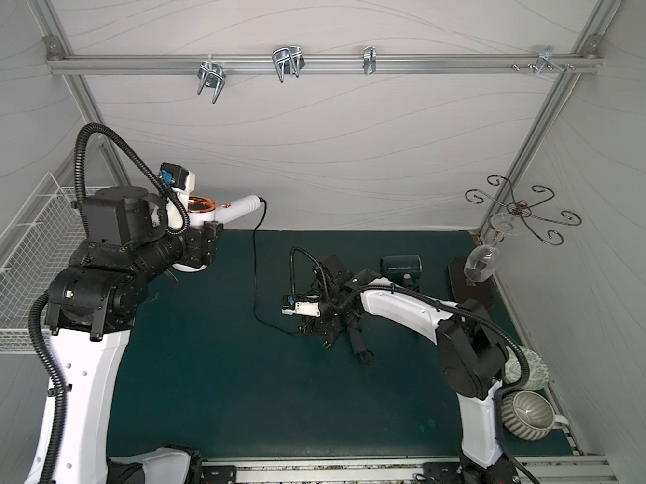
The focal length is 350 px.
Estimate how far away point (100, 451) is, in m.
0.388
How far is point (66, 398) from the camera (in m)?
0.359
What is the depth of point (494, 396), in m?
0.574
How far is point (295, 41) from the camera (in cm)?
80.5
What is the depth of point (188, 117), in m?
0.940
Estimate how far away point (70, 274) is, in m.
0.381
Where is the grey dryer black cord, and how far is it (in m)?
(328, 344), 0.955 m
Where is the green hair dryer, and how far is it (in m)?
(412, 263), 1.065 m
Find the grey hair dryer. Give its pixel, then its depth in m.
(352, 315), 0.977 m
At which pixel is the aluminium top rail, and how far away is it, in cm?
(591, 63), 80.4 cm
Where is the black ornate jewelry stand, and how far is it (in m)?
(516, 218), 0.852 m
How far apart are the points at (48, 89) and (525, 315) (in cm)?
138.9
